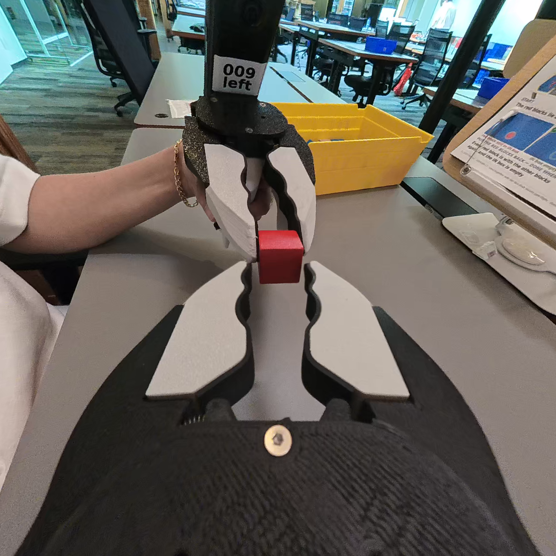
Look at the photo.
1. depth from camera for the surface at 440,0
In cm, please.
approx. 447.4 cm
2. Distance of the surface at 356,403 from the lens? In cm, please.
approx. 6.3 cm
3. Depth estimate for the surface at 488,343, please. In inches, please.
approx. 11.0 in
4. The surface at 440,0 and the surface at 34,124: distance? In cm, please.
approx. 704.3 cm
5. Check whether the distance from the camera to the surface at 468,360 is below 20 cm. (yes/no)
no
